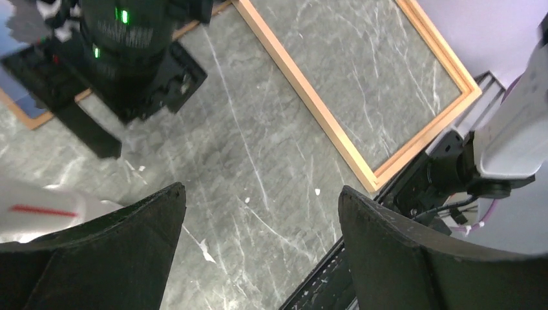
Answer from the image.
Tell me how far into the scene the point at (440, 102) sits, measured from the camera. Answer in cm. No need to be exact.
About 53 centimetres

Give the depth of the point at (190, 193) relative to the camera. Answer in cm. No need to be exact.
About 37 centimetres

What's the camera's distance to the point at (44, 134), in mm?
About 333 millimetres

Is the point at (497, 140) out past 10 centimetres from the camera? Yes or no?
Yes

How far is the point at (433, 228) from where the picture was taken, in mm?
About 452 millimetres

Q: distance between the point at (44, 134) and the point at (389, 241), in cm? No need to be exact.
About 40 centimetres

